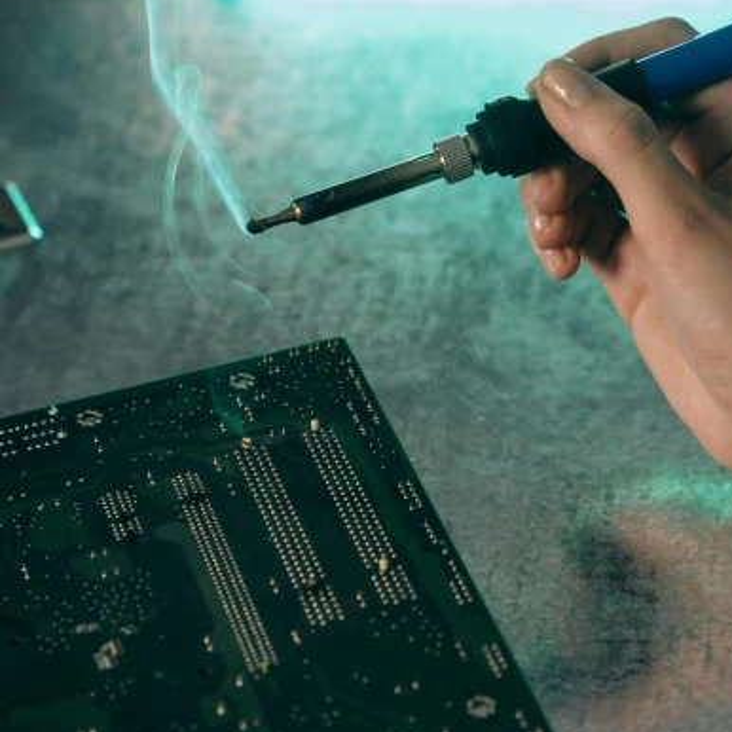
Input: Not the length, the width: how wide is the metal soldering iron shaft?
Output: 0.8 cm
